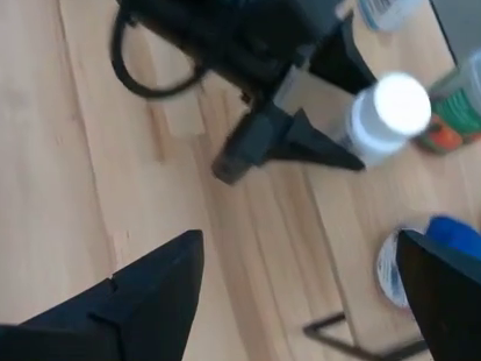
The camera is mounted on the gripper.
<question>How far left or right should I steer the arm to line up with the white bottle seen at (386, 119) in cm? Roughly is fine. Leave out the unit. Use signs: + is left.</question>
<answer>-7</answer>
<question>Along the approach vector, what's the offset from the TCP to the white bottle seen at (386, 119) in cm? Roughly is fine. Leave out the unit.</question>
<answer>15</answer>
